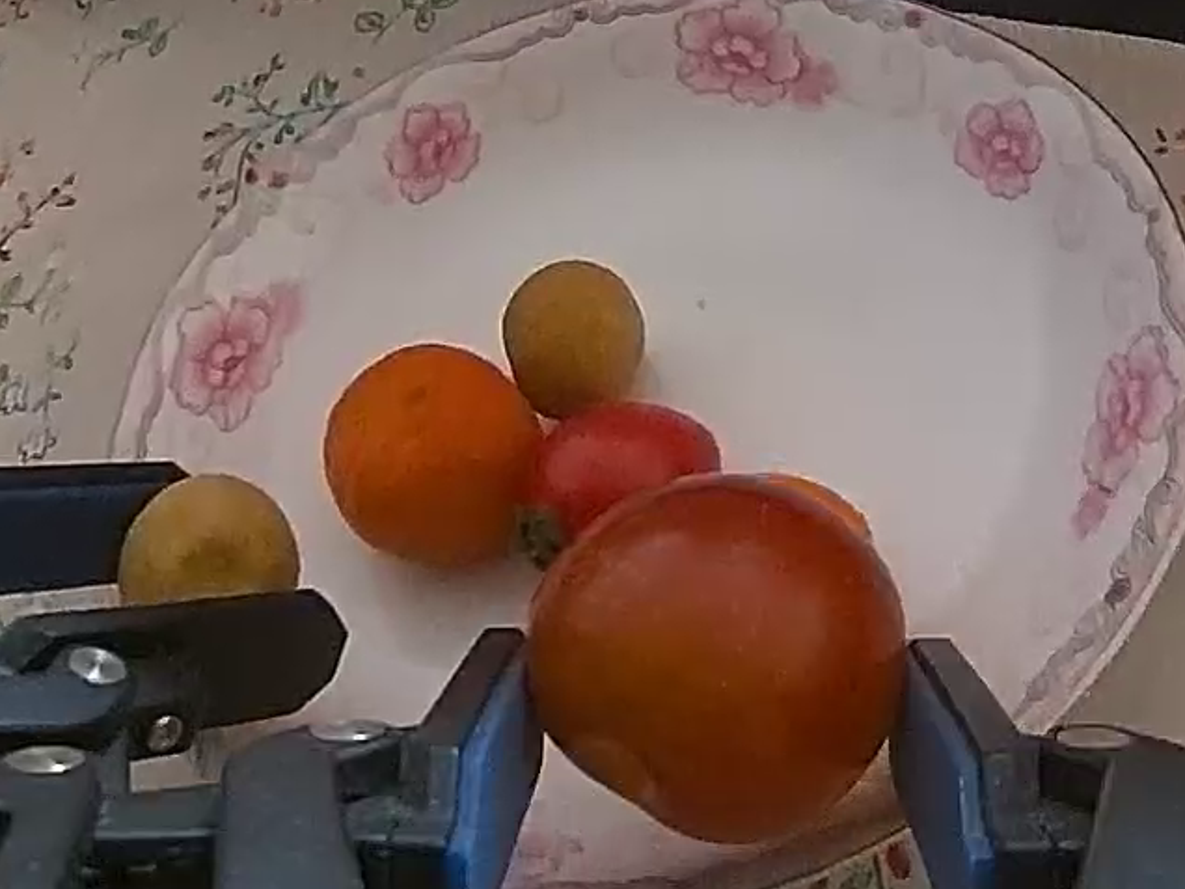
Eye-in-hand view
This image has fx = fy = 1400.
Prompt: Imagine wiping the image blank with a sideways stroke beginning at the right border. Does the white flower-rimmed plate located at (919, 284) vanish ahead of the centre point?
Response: Yes

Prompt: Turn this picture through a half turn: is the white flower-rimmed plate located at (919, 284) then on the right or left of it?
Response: Left

